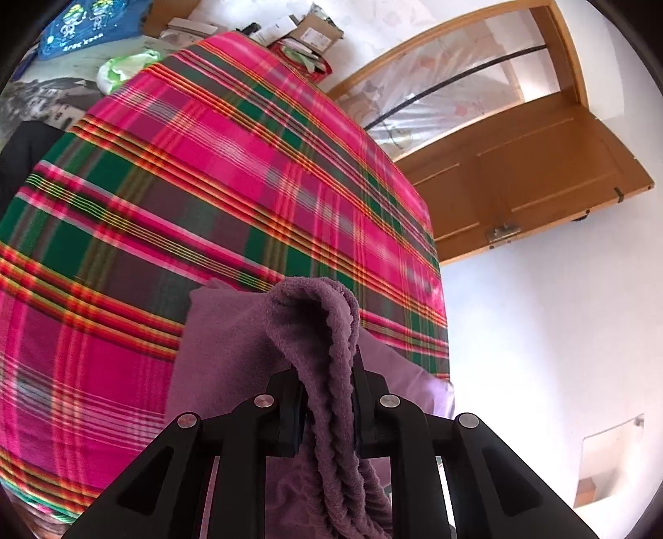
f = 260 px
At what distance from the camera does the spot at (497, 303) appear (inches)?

Approx. 45.4 inches

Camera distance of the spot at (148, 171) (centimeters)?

Approx. 16.7 centimeters

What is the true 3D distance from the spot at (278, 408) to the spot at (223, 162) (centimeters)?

Approx. 24.9 centimeters

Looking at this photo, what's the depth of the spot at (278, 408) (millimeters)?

Approx. 77 millimeters

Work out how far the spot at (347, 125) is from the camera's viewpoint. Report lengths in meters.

Approx. 0.501 meters

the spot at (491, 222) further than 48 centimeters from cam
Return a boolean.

True

